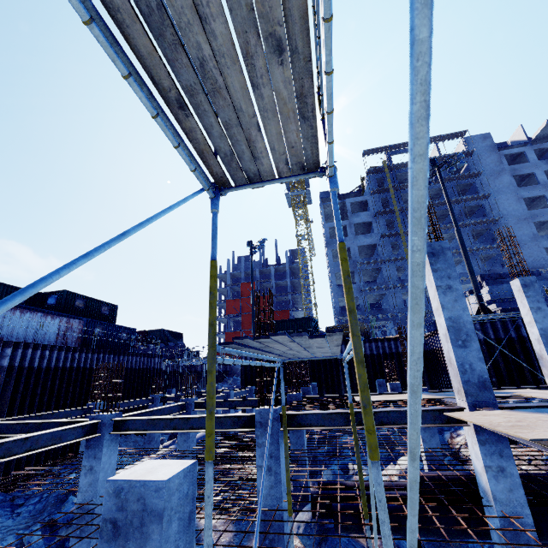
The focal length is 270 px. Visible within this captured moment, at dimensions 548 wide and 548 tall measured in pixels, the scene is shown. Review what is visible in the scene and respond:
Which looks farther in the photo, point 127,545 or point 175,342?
point 175,342

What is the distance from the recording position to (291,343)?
3.51 metres

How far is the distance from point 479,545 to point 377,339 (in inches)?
638

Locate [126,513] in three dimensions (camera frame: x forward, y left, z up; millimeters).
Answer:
(2391, 1289, -2088)

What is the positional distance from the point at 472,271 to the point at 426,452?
1167 centimetres

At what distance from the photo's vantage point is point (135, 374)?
74.7 feet

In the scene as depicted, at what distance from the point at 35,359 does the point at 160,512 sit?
18.1 m

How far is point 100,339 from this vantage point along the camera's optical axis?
22734 millimetres

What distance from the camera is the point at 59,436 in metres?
6.77

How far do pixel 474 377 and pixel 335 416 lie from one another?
3388 mm

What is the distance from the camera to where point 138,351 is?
133 feet

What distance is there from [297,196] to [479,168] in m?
32.5

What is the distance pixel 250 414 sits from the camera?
284 inches

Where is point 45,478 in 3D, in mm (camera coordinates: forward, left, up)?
(9109, 7586, -6789)

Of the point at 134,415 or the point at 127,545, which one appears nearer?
the point at 127,545

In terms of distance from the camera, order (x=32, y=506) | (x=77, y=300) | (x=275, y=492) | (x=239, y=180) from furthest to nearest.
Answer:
1. (x=77, y=300)
2. (x=32, y=506)
3. (x=275, y=492)
4. (x=239, y=180)

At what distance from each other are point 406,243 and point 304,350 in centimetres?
3949

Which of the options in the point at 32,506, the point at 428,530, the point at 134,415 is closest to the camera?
the point at 428,530

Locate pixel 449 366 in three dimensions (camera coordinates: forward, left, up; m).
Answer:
(6.91, -4.44, -2.32)

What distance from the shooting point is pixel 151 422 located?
25.7ft

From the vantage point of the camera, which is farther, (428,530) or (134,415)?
(134,415)

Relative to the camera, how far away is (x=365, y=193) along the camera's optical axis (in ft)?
161

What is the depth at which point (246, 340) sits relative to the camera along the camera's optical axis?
114 inches
